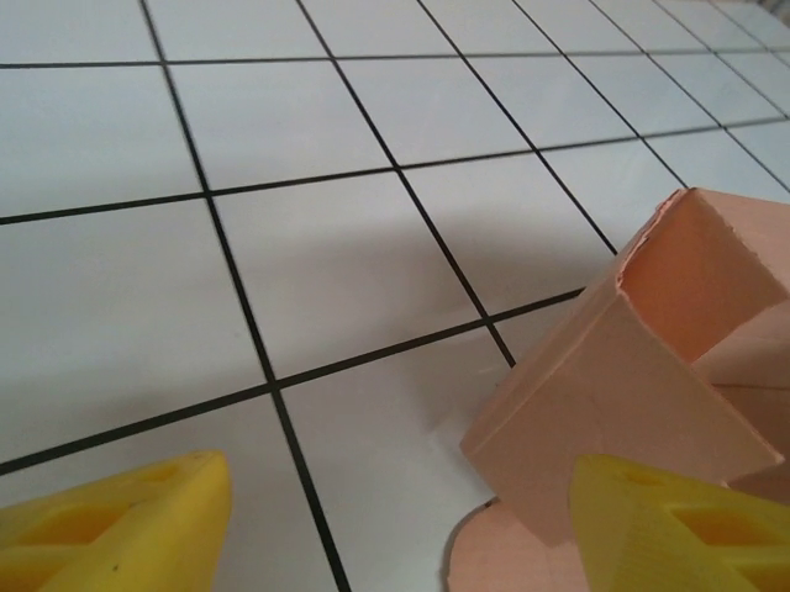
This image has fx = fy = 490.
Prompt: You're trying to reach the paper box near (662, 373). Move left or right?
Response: right

